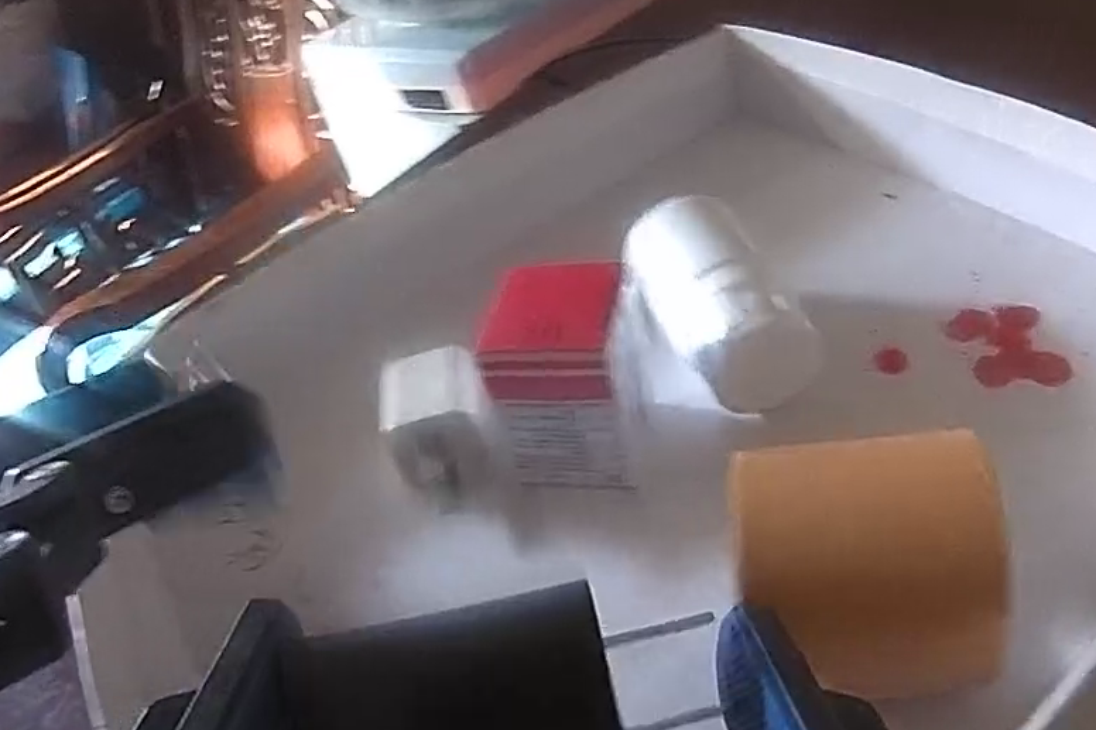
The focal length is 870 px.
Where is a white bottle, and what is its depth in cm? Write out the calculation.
Location: (694, 263)
Opposite edges: (669, 341), (766, 271)
Apparent span = sqrt((766 - 669)^2 + (341 - 271)^2) = 120 px
Actual span: about 3.1 cm
Distance from the camera = focal length * actual span / apparent span = 870 * 3.1 / 120 = 22.5 cm
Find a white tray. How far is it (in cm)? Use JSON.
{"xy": [906, 198], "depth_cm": 27.9}
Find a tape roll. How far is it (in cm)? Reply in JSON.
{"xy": [873, 542], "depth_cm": 13.5}
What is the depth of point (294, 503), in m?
0.25
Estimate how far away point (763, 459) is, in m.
0.15
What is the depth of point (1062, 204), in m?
0.24
